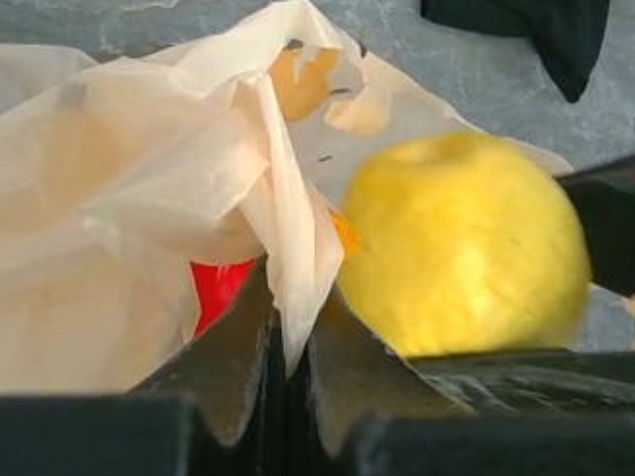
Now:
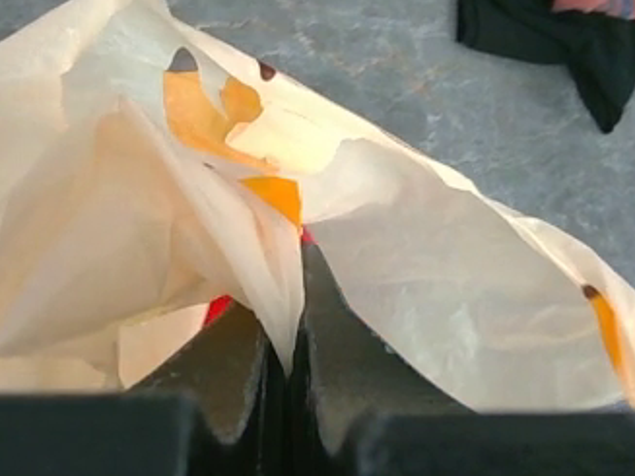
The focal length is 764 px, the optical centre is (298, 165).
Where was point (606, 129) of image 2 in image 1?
[572, 98]
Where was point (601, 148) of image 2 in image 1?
[568, 117]
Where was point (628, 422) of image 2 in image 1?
on the gripper
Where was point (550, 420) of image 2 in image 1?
on the gripper
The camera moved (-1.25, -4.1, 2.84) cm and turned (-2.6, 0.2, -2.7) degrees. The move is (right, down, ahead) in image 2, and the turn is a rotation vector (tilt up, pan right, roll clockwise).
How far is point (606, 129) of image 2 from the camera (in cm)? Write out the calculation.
In image 1: (572, 98)
Lens distortion: small
Corrected for the turn = (572, 98) rotated by (2.6, -0.2, 2.7) degrees = (574, 76)
Parallax in y = 76 - 129 = -53 px
Pixels from centre = 76 - 165 = -89 px
Depth = (focal length * move down - pixels from centre * move ahead) / parallax = (764 * (-4.1) - (-89) * 2.84) / (-53) = (-3132.4 - (-252.76)) / (-53) = -2879.64 / (-53) = 54.3 cm
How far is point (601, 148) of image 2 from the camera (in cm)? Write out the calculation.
In image 1: (568, 117)
Lens distortion: small
Corrected for the turn = (568, 117) rotated by (2.6, -0.2, 2.7) degrees = (569, 95)
Parallax in y = 95 - 148 = -53 px
Pixels from centre = 95 - 165 = -70 px
Depth = (focal length * move down - pixels from centre * move ahead) / parallax = (764 * (-4.1) - (-70) * 2.84) / (-53) = (-3132.4 - (-198.8)) / (-53) = -2933.6 / (-53) = 55.4 cm
